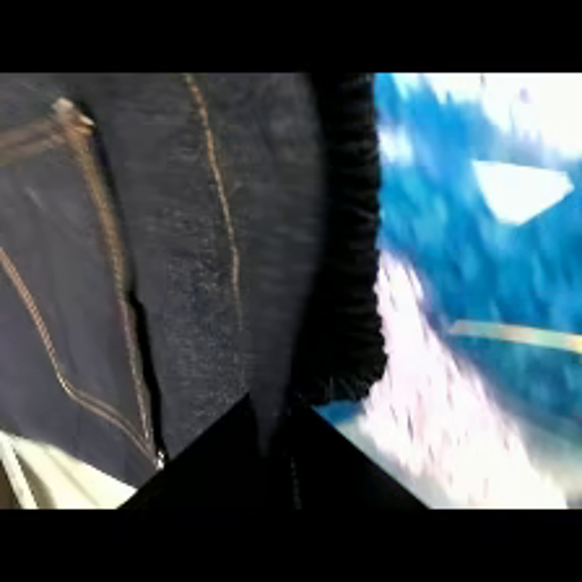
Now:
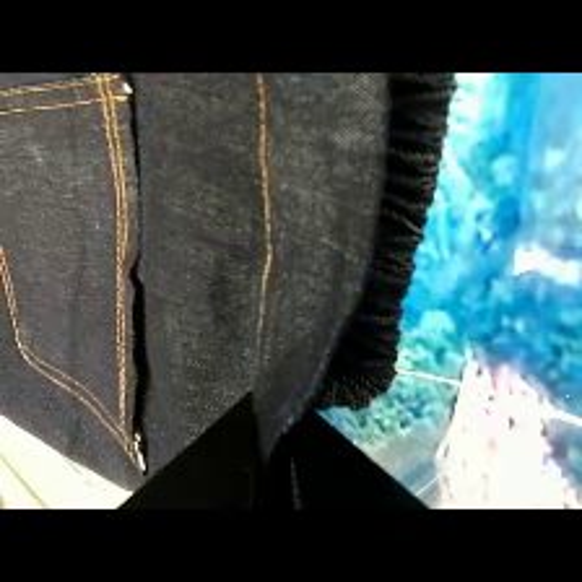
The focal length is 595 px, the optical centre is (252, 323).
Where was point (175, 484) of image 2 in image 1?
on the gripper
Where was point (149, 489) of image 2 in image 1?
on the gripper
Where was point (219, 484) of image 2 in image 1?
on the gripper
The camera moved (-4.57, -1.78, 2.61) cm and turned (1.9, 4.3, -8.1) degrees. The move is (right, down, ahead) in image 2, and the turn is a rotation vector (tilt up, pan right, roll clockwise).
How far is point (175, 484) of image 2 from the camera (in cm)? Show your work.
Same point in image 1: it moves with the camera, so can't triangulate
Depth by eye ≈ 10.9 cm
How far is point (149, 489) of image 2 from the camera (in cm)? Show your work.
Same point in image 1: it moves with the camera, so can't triangulate
Depth by eye ≈ 10.8 cm
